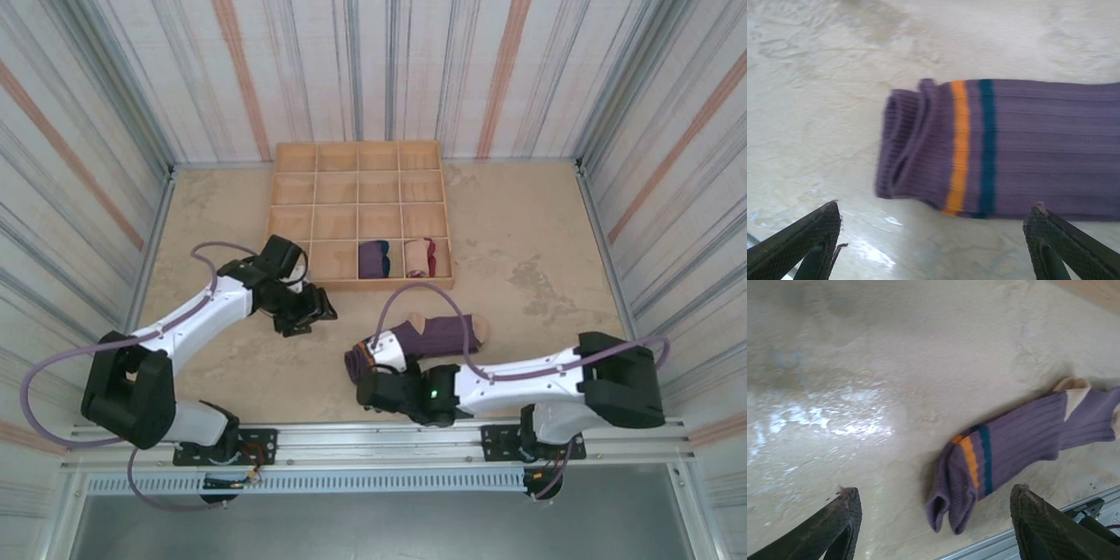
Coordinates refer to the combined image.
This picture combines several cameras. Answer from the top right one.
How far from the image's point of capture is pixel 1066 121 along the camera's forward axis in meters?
0.154

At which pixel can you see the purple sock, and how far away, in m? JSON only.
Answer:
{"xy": [1038, 146], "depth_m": 0.151}

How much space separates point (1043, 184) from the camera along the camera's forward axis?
14.5 centimetres

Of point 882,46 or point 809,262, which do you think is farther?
point 882,46

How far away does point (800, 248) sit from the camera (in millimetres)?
68

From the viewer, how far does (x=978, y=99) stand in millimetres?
163

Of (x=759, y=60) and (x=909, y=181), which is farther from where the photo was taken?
(x=759, y=60)

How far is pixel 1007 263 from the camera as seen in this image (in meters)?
0.142

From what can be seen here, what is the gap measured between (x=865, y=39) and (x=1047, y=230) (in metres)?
0.196

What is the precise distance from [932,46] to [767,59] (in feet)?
0.497

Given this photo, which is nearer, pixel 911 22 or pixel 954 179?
pixel 954 179

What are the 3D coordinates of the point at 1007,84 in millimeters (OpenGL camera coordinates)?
(56, 40, -169)

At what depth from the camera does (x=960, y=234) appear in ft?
0.491

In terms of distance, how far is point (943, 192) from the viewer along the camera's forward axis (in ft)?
0.481

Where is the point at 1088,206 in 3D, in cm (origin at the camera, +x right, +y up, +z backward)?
(9.7, -4.2, -14.1)

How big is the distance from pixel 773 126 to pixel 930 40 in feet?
0.485

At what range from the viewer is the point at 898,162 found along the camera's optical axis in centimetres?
13.8

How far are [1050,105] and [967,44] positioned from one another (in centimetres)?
8.1
